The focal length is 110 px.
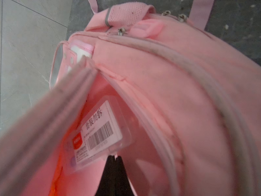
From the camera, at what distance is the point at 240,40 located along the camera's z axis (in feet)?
0.529

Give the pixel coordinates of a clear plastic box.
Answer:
[100, 134]

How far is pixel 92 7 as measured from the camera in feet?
1.013

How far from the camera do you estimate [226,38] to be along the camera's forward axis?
0.168 metres

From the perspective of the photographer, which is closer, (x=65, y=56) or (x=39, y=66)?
(x=65, y=56)

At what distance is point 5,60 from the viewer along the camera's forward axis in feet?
1.144

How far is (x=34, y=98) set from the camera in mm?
474

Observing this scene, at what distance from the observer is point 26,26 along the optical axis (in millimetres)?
359

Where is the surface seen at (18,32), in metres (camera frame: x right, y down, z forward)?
(-0.413, -0.227, 0.348)

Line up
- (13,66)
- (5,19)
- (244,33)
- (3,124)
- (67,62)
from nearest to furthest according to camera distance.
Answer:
1. (244,33)
2. (67,62)
3. (5,19)
4. (13,66)
5. (3,124)

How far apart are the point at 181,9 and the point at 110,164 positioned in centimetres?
23.4

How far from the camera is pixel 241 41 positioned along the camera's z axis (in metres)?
0.161

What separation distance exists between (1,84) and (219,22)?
0.660m

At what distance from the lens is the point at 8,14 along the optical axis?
1.033ft

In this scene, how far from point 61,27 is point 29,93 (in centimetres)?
31.5

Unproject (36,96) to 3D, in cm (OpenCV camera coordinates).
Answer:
(-46.2, -0.4, 47.9)

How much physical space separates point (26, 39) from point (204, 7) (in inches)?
21.79

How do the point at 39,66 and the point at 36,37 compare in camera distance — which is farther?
the point at 39,66
